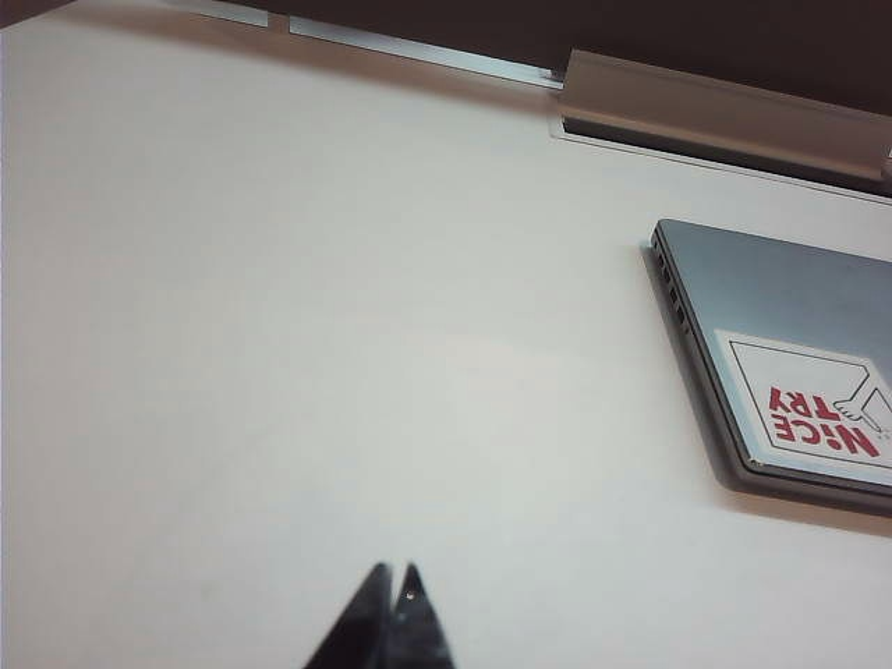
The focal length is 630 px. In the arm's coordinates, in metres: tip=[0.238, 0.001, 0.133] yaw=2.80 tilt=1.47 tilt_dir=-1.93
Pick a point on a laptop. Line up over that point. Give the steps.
Laptop: pixel (785, 324)
Spot straight below the gripper: below the image
Error right in the image ≈ 0.214 m
Error up in the image ≈ 0.254 m
Image right, in the arm's axes = (cos(yaw), sin(yaw)) = (cos(2.80), sin(2.80)) = (-0.942, 0.335)
Image up, in the arm's axes = (-sin(yaw), cos(yaw)) = (-0.335, -0.942)
Move = error right × image right + error up × image up = 0.214 × (-0.942, 0.335) + 0.254 × (-0.335, -0.942) = (-0.287, -0.168) m
New position = tip + move = (0.238, 0.001) + (-0.287, -0.168) = (-0.049, -0.167) m
Distance to move = √((-0.287)² + (-0.168)²) = 0.333 m
Lined up to begin with (within 0.02 m)? 0.333 ≥ 0.02, so no
